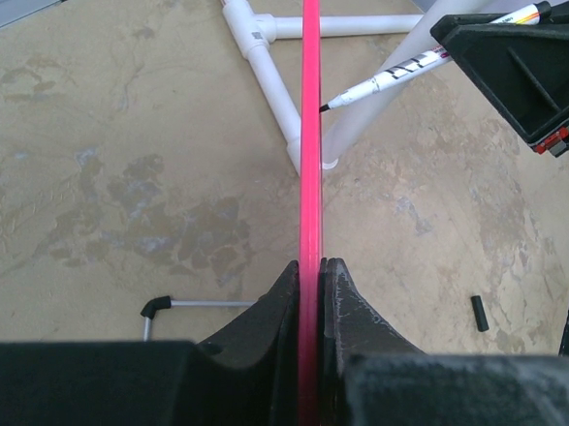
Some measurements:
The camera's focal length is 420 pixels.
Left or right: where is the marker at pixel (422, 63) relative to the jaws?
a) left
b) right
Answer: b
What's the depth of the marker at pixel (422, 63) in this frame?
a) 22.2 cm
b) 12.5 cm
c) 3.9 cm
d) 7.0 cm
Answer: a
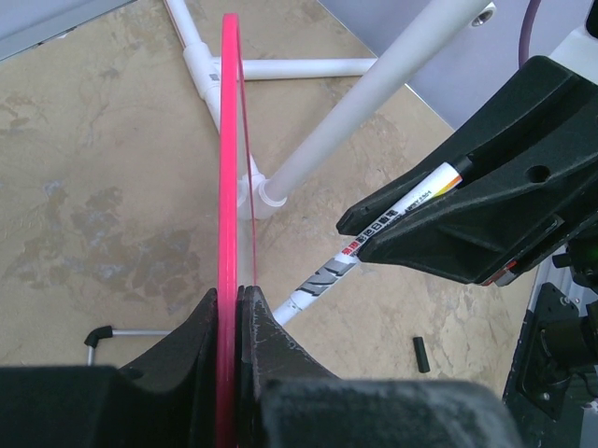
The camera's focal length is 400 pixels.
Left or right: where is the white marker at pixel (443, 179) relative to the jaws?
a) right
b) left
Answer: a
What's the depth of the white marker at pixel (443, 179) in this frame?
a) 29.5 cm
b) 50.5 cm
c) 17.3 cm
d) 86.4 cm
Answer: c
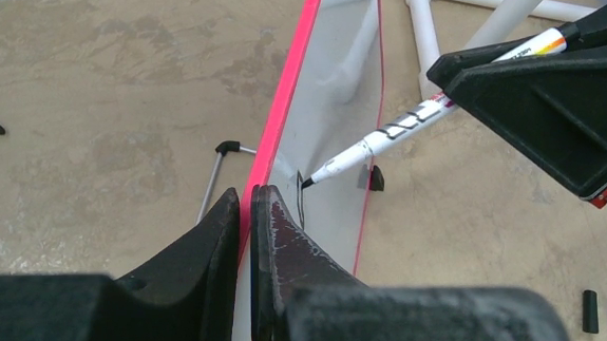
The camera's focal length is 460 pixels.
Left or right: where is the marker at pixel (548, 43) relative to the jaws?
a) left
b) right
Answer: b
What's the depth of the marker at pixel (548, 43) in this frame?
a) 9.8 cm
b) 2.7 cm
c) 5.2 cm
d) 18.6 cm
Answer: d
